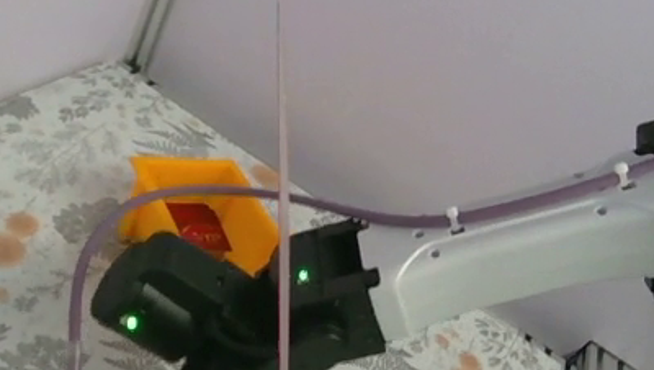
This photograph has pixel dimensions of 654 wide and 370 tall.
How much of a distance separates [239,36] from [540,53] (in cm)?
37.8

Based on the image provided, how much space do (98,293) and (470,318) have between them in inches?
21.85

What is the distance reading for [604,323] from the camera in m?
0.93

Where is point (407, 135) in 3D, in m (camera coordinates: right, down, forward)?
(0.101, -0.062, 0.920)

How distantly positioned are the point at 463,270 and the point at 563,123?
0.51 metres

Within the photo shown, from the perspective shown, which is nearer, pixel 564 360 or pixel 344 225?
pixel 344 225

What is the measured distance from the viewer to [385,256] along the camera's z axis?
1.332 feet

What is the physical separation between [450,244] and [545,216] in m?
0.05

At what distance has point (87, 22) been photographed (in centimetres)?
84.4

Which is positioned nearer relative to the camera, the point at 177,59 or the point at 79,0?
the point at 79,0

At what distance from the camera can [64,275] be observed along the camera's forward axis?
2.012ft

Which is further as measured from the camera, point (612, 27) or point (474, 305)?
point (612, 27)

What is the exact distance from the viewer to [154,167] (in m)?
0.68

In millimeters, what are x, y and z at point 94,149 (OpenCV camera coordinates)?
(-261, -39, 775)

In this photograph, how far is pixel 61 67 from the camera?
0.86m

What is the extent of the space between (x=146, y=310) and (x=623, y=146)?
0.64m

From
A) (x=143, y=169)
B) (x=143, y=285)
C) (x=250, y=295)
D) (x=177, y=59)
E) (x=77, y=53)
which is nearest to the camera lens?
(x=143, y=285)

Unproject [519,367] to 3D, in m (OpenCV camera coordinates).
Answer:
(0.222, 0.213, 0.835)

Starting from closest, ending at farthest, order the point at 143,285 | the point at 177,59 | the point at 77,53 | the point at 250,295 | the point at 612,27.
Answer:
the point at 143,285
the point at 250,295
the point at 612,27
the point at 77,53
the point at 177,59

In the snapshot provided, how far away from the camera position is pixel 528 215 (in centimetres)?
40.8

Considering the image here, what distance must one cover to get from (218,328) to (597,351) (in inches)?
26.78

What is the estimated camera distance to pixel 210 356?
16.64 inches

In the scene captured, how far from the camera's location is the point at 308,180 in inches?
38.99
